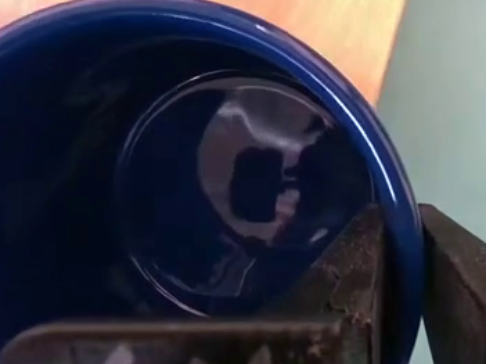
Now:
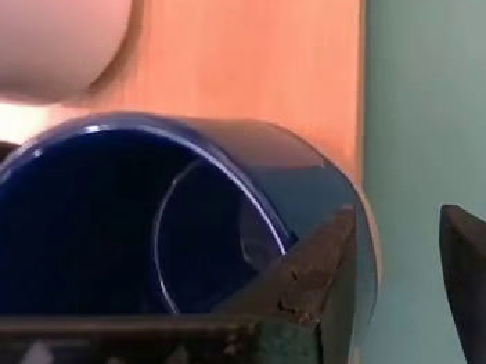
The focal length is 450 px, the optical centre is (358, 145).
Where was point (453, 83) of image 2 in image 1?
[470, 71]
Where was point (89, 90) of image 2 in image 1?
out of view
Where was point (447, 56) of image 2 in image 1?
[473, 41]
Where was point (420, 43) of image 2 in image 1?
[448, 19]
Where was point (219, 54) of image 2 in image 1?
out of view
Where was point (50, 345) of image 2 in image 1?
on the gripper
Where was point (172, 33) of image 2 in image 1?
out of view
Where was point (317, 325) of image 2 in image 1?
on the gripper
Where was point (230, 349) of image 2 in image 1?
on the gripper
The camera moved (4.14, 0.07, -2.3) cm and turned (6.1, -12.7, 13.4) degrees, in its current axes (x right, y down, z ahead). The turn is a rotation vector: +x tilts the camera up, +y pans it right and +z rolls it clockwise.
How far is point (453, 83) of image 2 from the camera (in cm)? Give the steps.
In image 1: (470, 71)
Lens distortion: small
With the camera's turn undone = (470, 71) rotated by (-6.1, 12.7, -13.4) degrees = (564, 78)
Shift in x = 564 − 453 = 111 px
Pixels from centre = 564 − 358 = 206 px
Depth = (focal length × move right − pixels from centre × move ahead) ÷ shift = (450 × 4.14 − 206 × (-2.3)) ÷ 111 = (1863 − (-473.8)) ÷ 111 = 2336.8 ÷ 111 = 21.1 cm
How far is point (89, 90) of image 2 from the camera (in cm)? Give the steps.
In image 1: out of view, so can't triangulate
Estimated depth ≈ 20.1 cm
